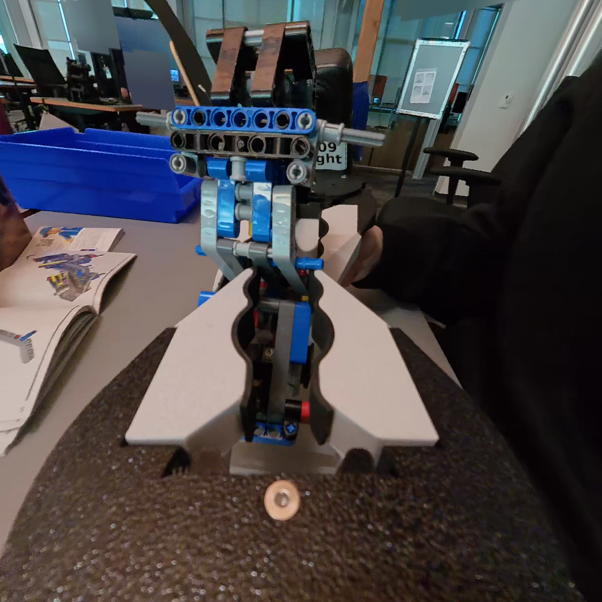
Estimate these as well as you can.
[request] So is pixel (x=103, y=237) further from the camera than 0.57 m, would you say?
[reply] No
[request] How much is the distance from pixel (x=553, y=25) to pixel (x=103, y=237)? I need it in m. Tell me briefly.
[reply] Somewhere around 4.306 m.
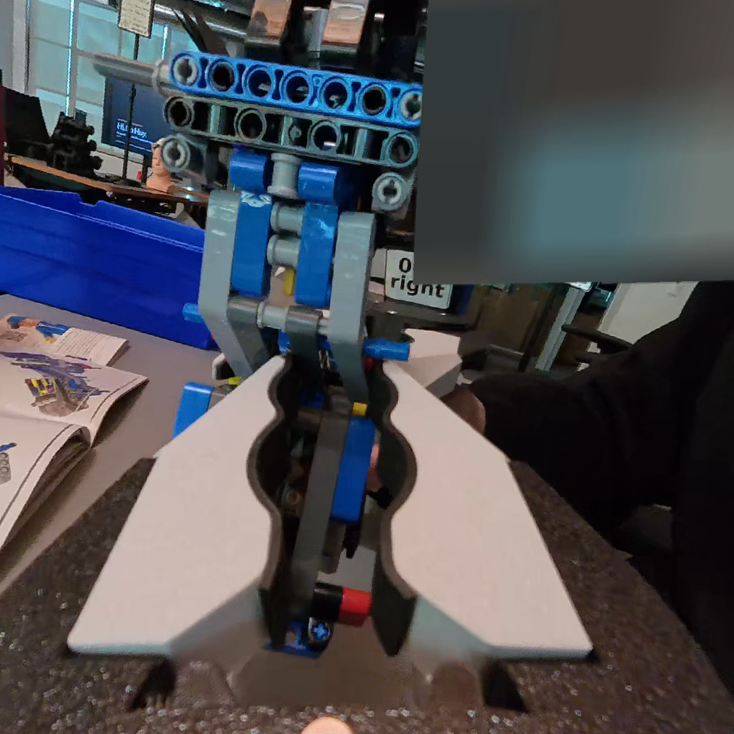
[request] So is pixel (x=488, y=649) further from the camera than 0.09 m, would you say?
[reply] No
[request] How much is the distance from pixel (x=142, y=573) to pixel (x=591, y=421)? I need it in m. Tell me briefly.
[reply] Somewhere around 0.350 m.
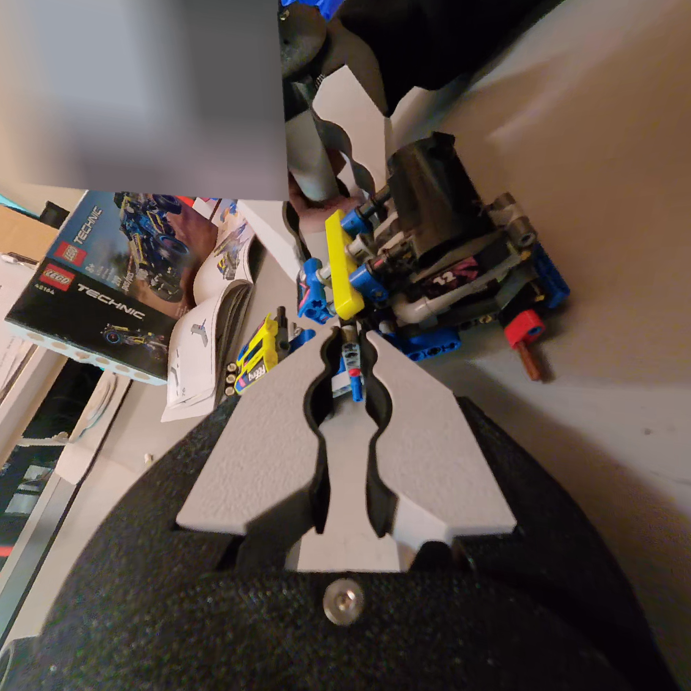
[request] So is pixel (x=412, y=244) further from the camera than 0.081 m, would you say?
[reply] Yes
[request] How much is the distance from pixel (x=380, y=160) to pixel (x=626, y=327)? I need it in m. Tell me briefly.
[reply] Somewhere around 0.119 m.
